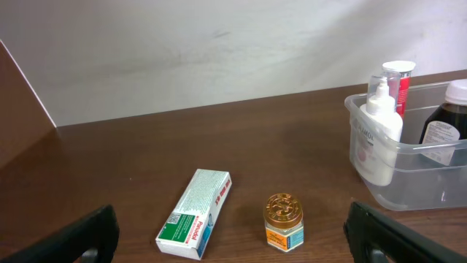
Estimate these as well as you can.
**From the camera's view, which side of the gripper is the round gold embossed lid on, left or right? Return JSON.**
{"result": "right"}

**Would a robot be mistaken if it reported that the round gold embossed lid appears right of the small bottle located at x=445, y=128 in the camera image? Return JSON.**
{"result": "yes"}

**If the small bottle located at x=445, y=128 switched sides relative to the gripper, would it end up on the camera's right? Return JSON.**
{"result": "no"}

